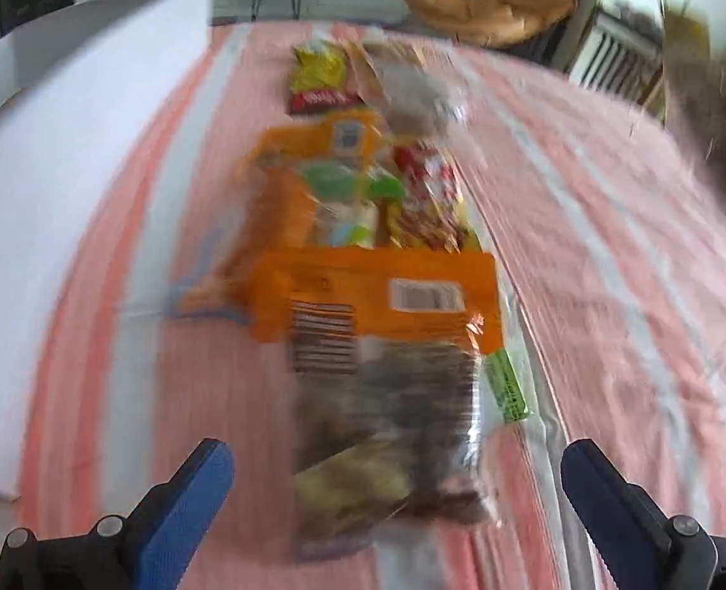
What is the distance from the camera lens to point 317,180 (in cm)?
22.2

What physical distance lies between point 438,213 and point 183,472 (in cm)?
17.5

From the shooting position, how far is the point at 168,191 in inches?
8.81

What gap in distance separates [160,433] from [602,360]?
0.234 metres

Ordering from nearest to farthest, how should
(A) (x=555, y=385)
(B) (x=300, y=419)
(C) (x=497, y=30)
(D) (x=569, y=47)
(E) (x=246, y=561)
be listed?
(E) (x=246, y=561)
(B) (x=300, y=419)
(A) (x=555, y=385)
(C) (x=497, y=30)
(D) (x=569, y=47)

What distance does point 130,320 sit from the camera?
167 millimetres

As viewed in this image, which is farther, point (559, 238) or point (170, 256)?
point (559, 238)

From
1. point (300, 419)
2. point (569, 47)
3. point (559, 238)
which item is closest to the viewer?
point (300, 419)

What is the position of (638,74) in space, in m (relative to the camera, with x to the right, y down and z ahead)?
(1.425, -1.245, 1.449)

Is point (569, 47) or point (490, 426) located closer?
point (490, 426)

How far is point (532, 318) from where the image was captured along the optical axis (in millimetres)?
206

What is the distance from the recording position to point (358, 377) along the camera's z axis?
14.8 centimetres

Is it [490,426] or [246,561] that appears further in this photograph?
[490,426]

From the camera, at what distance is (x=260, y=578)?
112mm

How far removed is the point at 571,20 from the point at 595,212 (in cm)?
252.5

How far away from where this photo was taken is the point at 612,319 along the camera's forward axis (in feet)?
0.715

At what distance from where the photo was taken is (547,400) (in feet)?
0.574

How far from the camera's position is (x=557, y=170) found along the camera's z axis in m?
0.321

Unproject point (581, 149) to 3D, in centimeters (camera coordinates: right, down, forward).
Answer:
(24.2, -17.1, 36.9)

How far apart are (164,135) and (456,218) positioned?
0.234 metres

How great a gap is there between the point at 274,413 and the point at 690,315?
1.067 ft

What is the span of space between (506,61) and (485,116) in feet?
0.932

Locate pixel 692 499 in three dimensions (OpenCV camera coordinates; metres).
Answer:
(0.197, 0.119, 0.145)
